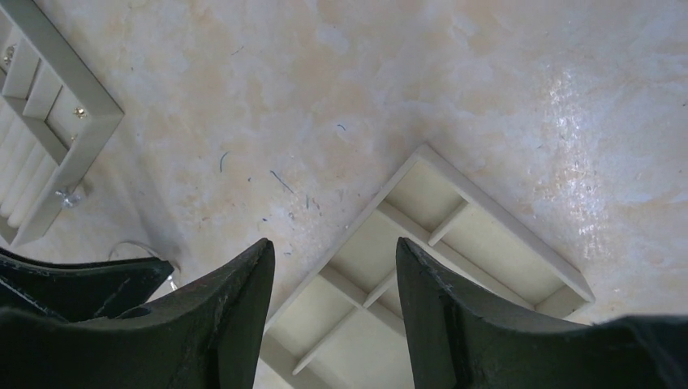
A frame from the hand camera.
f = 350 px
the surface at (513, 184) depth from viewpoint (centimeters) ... 21.8
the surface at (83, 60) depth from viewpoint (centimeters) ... 30.2
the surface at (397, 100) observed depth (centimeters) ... 22.6
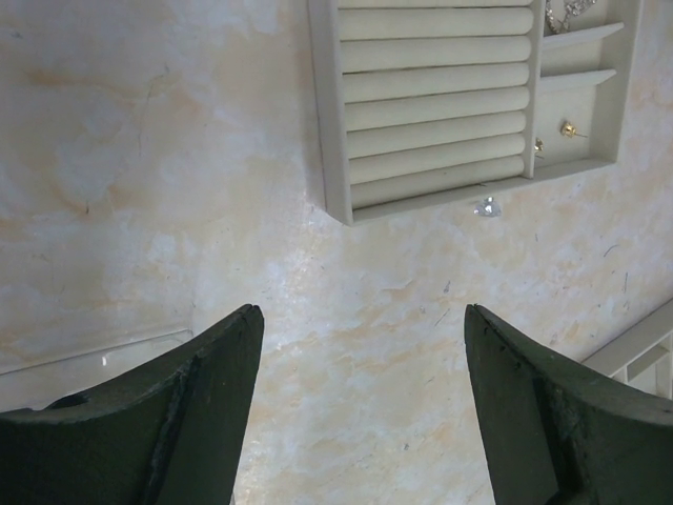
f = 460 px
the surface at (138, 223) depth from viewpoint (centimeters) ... 23.8
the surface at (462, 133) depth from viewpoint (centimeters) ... 28.0
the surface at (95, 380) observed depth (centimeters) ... 25.5
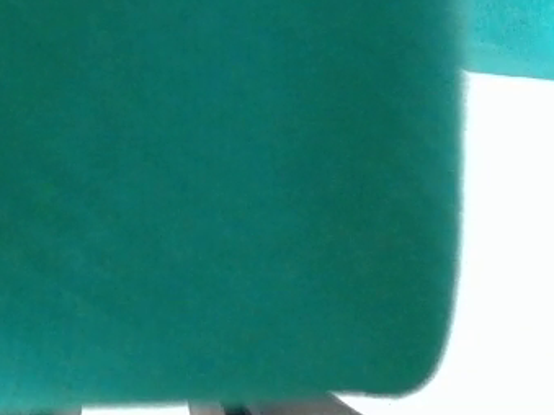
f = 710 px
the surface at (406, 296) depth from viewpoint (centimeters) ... 7.3
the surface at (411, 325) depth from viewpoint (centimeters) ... 7.5
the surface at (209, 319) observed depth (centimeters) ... 6.7
